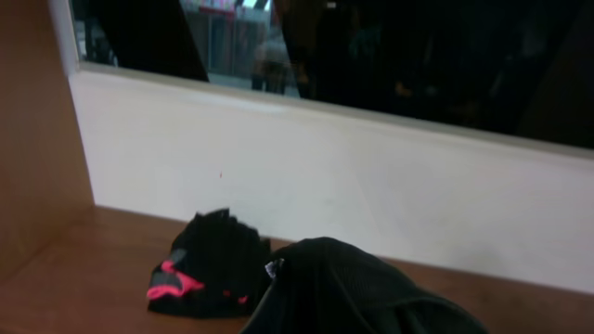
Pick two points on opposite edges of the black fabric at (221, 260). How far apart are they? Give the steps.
Real size ≈ 20.8 cm
Endpoints: (200, 317), (237, 221)
Size in the image = √((237 − 200)² + (317 − 221)²) = 103 px
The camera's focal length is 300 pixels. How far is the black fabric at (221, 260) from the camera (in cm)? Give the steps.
Distance from the camera = focal length × real size / size in the image = 300 × 20.8 / 103 = 60.6 cm
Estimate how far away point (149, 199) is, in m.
0.809
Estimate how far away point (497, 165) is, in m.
0.677
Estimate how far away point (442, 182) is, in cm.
70.7
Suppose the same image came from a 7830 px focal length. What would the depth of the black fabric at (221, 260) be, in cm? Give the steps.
Distance from the camera = focal length × real size / size in the image = 7830 × 20.8 / 103 = 1581.2 cm
